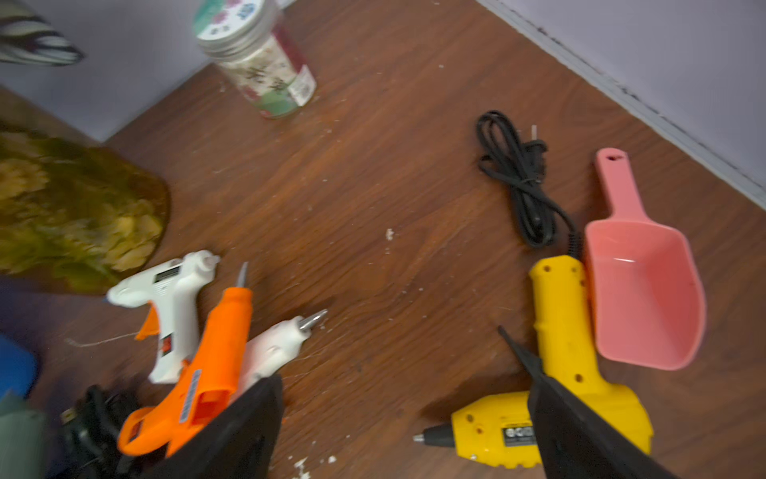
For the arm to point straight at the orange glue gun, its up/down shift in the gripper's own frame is 10.0 centimetres down.
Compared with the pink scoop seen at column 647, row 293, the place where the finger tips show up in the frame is lower.
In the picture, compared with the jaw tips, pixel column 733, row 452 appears lower.
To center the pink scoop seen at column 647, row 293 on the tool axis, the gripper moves 16.1 centimetres right and 2.1 centimetres down.
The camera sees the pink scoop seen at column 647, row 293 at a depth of 17.8 centimetres.
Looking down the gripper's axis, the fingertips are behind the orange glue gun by 4.9 centimetres.
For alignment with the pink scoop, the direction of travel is right.
